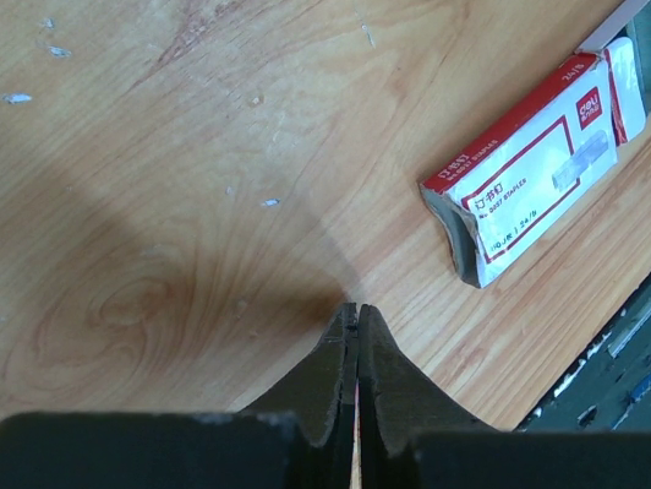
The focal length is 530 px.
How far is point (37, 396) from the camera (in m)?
0.114
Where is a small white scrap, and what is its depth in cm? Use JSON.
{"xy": [15, 99], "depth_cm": 9.3}
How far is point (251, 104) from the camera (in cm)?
11.6
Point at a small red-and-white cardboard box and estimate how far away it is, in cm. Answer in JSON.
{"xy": [526, 168], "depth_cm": 15.5}
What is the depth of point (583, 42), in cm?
16.5
